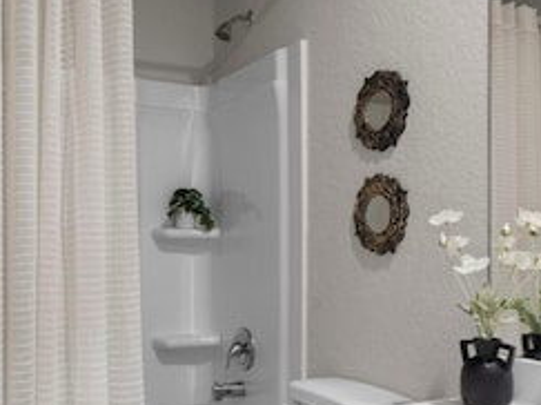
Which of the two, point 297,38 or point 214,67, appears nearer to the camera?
point 297,38

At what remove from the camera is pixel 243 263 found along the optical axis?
96.8 inches

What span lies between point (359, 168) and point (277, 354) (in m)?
0.78

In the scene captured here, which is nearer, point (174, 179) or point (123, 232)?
point (123, 232)

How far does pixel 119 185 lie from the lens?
1655 millimetres

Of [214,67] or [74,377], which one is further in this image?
[214,67]

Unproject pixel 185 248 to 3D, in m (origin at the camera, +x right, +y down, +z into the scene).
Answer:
(-0.41, 0.22, 2.70)

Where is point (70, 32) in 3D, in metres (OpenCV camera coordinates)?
(-0.58, -0.49, 1.68)

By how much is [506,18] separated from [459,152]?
1.06 ft

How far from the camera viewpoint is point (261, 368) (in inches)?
89.1

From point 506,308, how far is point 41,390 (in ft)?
3.83

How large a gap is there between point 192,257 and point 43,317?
48.6 inches

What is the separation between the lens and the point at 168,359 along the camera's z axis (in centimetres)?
257

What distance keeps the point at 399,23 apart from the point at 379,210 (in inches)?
21.1

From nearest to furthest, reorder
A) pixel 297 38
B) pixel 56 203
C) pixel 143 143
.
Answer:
pixel 56 203, pixel 297 38, pixel 143 143

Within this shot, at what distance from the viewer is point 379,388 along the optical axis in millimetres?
1727

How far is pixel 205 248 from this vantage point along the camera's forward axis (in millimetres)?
2738

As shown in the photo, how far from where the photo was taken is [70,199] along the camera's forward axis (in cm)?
160

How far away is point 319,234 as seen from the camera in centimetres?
205

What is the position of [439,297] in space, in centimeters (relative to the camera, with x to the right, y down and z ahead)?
(43, 25, 155)

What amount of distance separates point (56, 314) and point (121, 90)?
0.66 meters

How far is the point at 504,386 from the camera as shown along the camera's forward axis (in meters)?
1.22

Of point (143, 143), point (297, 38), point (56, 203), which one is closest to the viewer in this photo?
point (56, 203)
